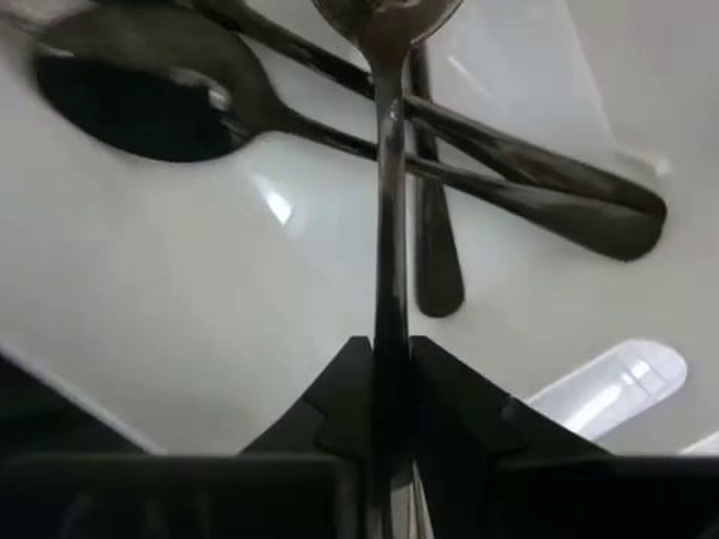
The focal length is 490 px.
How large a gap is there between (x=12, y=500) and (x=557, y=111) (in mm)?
159

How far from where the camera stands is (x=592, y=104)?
0.499ft

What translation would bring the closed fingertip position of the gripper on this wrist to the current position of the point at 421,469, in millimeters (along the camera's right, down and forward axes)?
(5, 18, -20)

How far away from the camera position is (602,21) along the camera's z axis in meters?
0.14

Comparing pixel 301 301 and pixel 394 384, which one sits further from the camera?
pixel 301 301

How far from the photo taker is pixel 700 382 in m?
0.22

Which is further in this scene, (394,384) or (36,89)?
(36,89)

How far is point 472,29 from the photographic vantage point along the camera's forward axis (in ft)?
0.44

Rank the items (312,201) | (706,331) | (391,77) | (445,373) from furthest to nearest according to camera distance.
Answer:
(706,331), (312,201), (391,77), (445,373)

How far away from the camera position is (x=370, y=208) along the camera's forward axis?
146 millimetres

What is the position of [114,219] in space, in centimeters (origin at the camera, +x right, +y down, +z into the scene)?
(-7.1, -1.4, 13.6)

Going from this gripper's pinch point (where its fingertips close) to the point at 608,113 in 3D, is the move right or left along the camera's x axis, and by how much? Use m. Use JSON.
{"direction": "right", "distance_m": 0.072}

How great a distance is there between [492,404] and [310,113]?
9.2 centimetres

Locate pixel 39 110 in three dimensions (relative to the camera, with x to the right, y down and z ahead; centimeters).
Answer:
(-8.2, -4.1, 11.9)

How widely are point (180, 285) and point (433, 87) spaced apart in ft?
0.31

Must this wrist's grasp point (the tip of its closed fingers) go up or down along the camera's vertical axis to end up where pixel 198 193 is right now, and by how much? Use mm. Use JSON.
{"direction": "up", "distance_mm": 41}

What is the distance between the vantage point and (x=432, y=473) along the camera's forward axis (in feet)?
0.27

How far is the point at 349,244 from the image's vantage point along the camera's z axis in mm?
152

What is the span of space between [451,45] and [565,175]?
0.05 meters

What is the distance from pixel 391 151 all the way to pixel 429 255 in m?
0.05

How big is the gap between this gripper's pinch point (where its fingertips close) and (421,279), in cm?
5.4

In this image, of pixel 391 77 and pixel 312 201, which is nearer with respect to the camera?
pixel 391 77

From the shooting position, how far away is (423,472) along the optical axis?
0.09 m

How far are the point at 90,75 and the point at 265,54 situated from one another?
4.4 cm

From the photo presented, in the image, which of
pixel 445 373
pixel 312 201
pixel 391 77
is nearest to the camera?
pixel 445 373

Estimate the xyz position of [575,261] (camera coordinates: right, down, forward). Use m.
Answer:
(0.076, -0.003, 0.173)

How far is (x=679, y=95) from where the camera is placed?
0.519 feet
